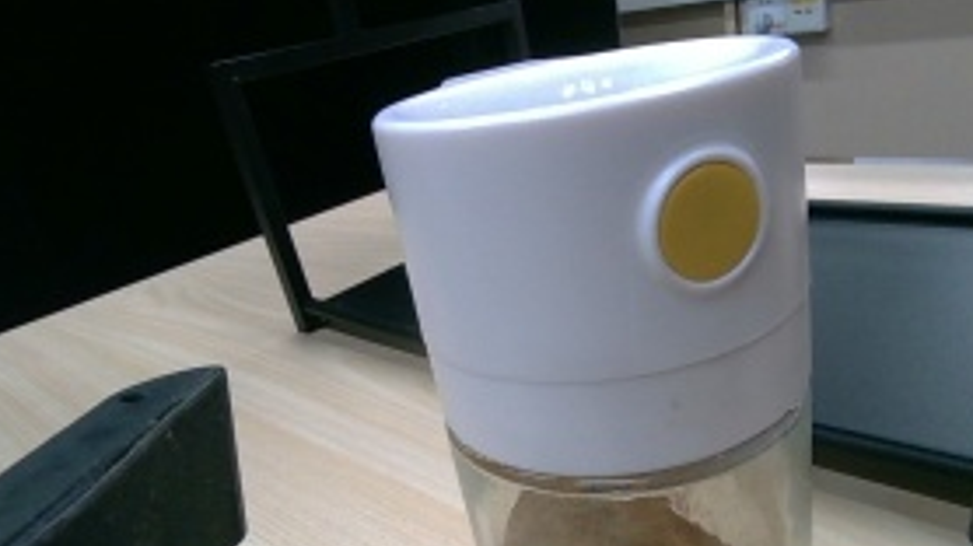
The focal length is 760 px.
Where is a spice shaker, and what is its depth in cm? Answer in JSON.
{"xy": [596, 173], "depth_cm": 9.4}
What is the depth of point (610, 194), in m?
0.095
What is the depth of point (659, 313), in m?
0.103
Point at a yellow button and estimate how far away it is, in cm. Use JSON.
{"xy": [708, 208], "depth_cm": 9.8}
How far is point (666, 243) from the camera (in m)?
0.099
